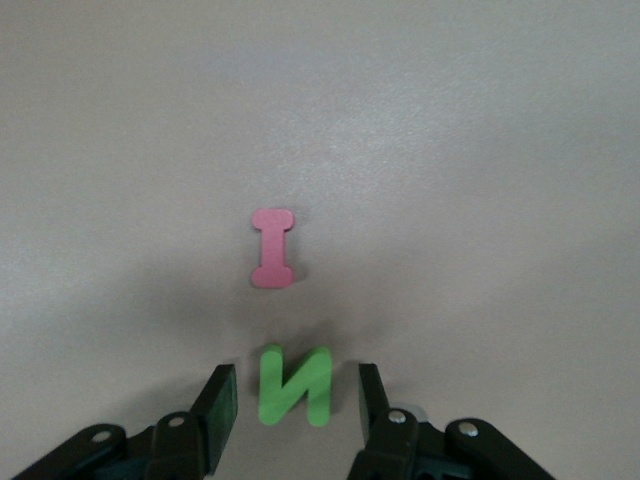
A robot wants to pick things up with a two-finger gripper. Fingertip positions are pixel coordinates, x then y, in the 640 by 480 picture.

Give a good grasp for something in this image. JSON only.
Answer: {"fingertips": [[236, 381], [354, 383]]}

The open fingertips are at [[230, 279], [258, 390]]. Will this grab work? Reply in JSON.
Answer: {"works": false, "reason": "misses"}

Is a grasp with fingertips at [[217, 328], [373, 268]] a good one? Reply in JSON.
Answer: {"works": false, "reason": "slips"}

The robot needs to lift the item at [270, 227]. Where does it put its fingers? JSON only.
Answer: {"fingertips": [[227, 246], [318, 246]]}

